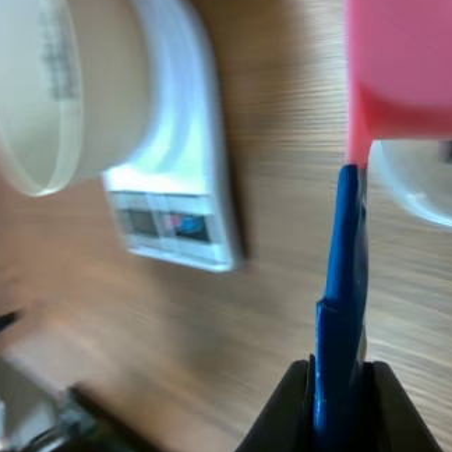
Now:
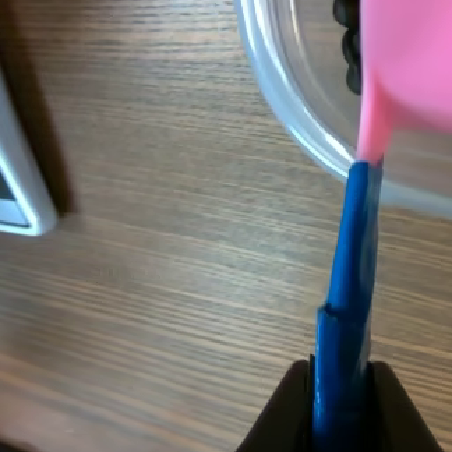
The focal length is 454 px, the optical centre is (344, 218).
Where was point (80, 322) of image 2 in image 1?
[241, 347]
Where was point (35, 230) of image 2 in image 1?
[225, 267]
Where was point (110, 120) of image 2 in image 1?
[285, 192]
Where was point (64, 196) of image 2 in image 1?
[249, 246]
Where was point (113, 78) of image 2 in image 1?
[291, 164]
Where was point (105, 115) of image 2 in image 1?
[282, 188]
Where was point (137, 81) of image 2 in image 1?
[306, 166]
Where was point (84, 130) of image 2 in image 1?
[267, 199]
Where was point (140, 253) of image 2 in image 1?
[292, 290]
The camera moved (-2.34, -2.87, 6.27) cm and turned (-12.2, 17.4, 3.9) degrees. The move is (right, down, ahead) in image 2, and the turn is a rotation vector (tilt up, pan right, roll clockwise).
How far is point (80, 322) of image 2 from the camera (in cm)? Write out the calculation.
Same point in image 1: (241, 347)
Lens distortion: small
Corrected for the turn = (241, 347) rotated by (12.2, -17.4, -3.9) degrees = (95, 268)
Disparity in y = 268 - 322 = -54 px
Pixels from centre = 268 - 218 = 50 px
Depth = (focal length · move down - pixels from centre · move ahead) / disparity = (454 · (-2.87) - 50 · 6.27) / (-54) = (-1302.98 - 313.5) / (-54) = -1616.48 / (-54) = 29.9 cm
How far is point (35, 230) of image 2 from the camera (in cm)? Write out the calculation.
Same point in image 1: (225, 267)
Lens distortion: small
Corrected for the turn = (225, 267) rotated by (12.2, -17.4, -3.9) degrees = (60, 184)
Disparity in y = 184 - 230 = -46 px
Pixels from centre = 184 - 218 = -34 px
Depth = (focal length · move down - pixels from centre · move ahead) / disparity = (454 · (-2.87) - (-34) · 6.27) / (-46) = (-1302.98 - (-213.18)) / (-46) = -1089.8 / (-46) = 23.7 cm
